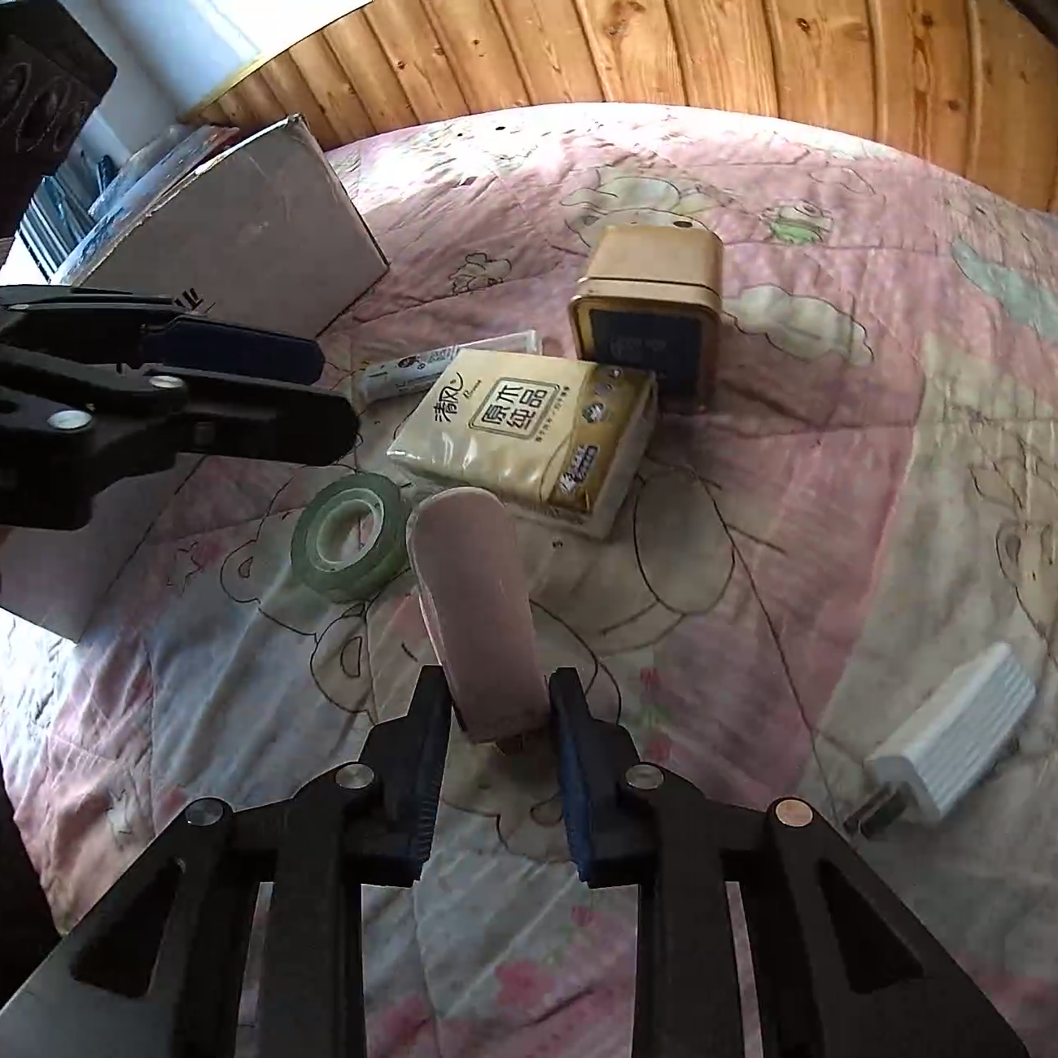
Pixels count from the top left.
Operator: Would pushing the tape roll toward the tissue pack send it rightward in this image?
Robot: yes
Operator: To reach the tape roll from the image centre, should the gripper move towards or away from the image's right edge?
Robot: away from
